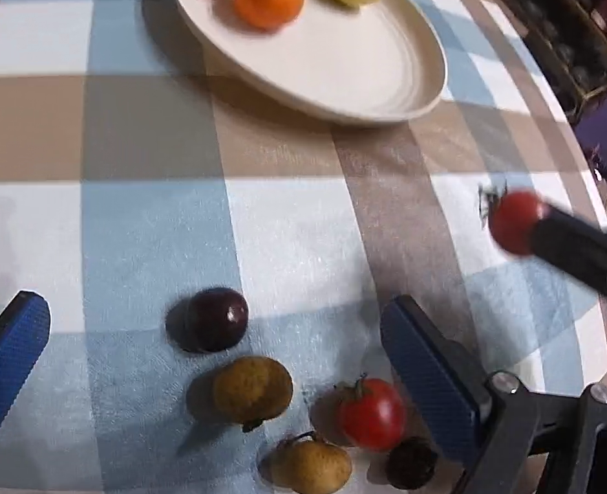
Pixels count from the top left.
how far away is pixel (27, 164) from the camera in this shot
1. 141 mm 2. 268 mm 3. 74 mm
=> 1
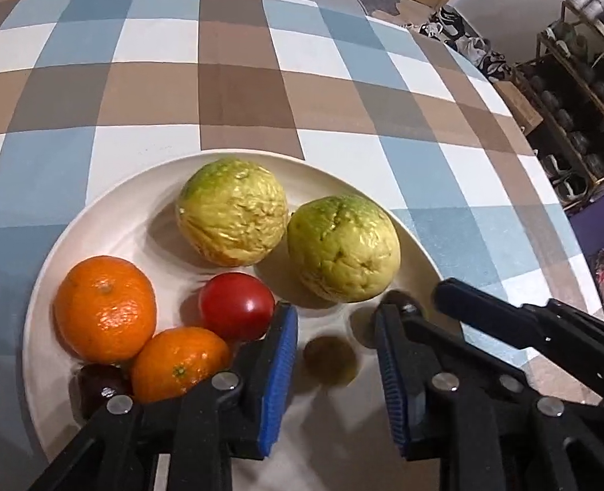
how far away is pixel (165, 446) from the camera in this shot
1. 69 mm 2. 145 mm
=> 1
